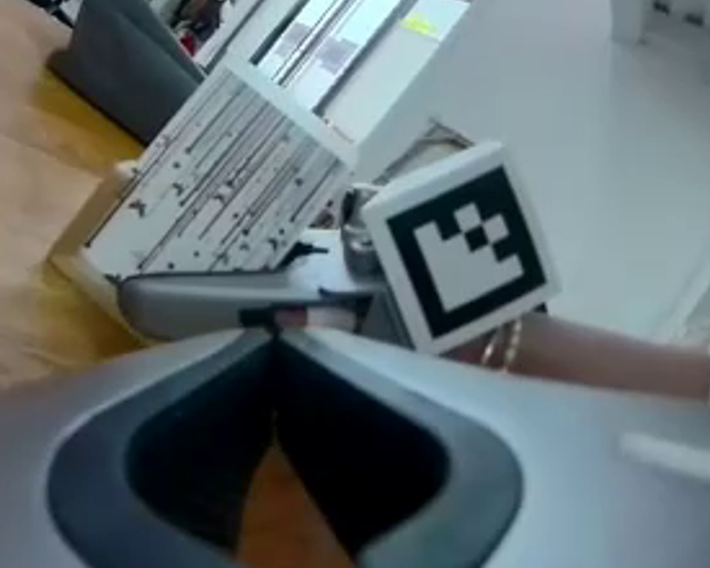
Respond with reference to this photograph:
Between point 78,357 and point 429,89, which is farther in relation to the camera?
point 429,89

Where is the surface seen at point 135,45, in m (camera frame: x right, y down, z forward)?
(-0.223, -0.235, 0.303)

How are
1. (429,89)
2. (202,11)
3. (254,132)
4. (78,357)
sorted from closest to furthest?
(78,357), (254,132), (429,89), (202,11)

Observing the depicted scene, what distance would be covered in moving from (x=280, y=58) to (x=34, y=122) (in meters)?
4.48

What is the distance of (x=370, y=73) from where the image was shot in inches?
132.19

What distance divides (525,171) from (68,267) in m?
2.56

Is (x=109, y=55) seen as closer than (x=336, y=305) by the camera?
No

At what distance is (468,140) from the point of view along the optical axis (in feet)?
8.26

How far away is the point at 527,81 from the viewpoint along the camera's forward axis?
7.725 feet

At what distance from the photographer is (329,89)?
3.51 meters

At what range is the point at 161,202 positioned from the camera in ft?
0.57

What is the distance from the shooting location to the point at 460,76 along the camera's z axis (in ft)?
8.51

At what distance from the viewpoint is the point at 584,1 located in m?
2.16

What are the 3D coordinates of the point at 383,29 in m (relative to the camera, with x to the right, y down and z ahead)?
(0.387, -2.408, 3.288)

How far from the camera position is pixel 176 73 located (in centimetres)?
33.5

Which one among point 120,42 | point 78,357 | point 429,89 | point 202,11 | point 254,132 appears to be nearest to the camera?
point 78,357

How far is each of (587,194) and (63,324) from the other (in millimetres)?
2532

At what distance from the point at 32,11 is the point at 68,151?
1.257ft

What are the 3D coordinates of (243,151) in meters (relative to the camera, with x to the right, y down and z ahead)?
(-0.054, -0.064, 0.180)

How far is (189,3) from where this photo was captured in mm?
3770

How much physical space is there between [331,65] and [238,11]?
1.84 metres

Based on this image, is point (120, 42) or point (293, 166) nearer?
point (293, 166)

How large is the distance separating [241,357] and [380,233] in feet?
0.25
